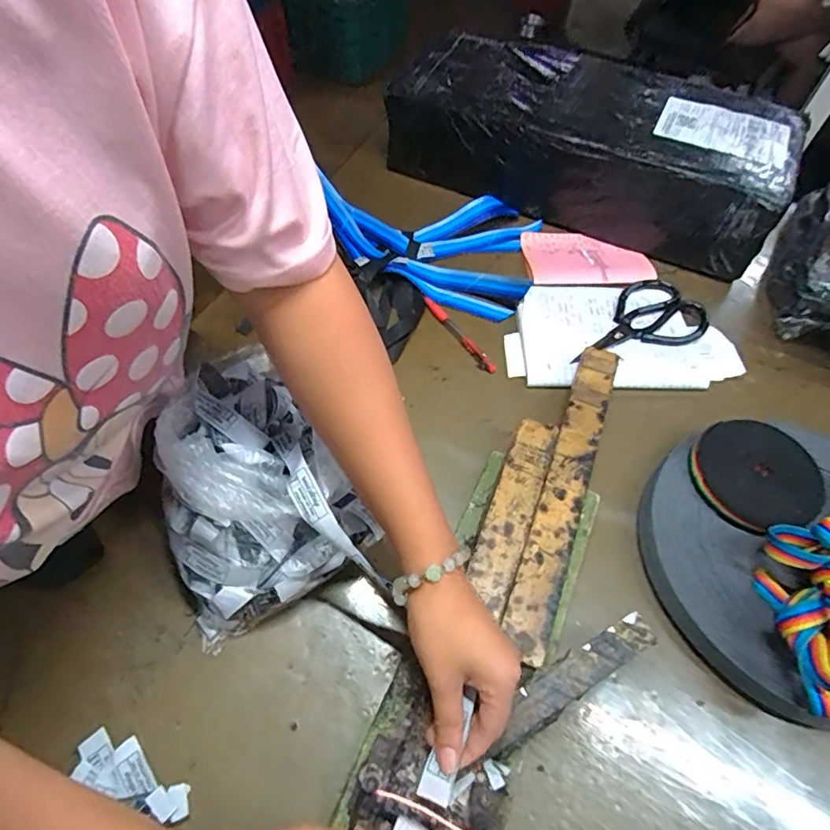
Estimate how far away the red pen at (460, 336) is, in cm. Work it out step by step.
Opposite edges: (424, 296), (493, 373)
Real span across the view ≈ 12.1 cm
Apparent span = sqrt((493 - 424)^2 + (373 - 296)^2) = 103 px
Focal length ≈ 520 px
Depth = focal length * real span / apparent span = 520 * 12.1 / 103 = 61.1 cm
